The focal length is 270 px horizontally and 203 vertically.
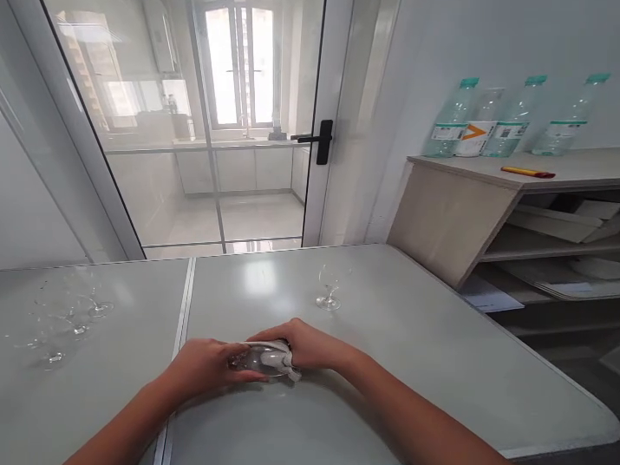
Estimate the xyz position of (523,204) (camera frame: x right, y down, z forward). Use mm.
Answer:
(563, -100, 877)

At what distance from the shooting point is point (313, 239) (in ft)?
3.880

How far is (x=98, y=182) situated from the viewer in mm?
767

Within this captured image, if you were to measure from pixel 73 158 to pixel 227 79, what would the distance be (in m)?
2.578

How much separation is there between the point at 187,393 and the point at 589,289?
1.138m

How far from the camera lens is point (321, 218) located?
1.108 m

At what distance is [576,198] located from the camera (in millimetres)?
836

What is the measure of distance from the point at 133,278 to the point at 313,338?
1175 millimetres

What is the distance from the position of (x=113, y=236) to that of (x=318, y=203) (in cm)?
81.0

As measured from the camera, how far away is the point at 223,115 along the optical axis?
2.858 m

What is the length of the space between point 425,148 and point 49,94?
101.0cm

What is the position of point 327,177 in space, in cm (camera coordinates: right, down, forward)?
(5.4, -25.3, 98.6)

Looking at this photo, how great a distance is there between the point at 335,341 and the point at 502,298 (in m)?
0.671

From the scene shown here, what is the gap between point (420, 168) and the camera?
0.755 meters

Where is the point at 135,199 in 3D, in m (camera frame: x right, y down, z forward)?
(-1.166, -0.295, 1.621)

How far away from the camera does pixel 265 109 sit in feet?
9.292

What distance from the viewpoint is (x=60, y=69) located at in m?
0.580

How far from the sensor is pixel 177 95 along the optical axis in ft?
6.959
